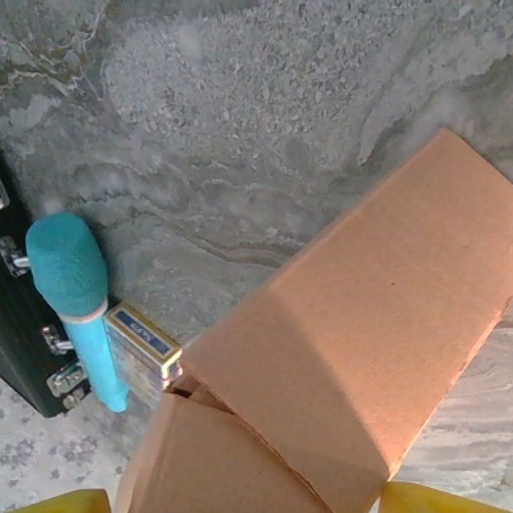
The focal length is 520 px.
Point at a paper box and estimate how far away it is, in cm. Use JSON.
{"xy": [304, 400], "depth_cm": 9.2}
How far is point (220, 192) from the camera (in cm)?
21.7
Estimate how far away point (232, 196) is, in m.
0.214
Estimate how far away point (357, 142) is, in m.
0.158
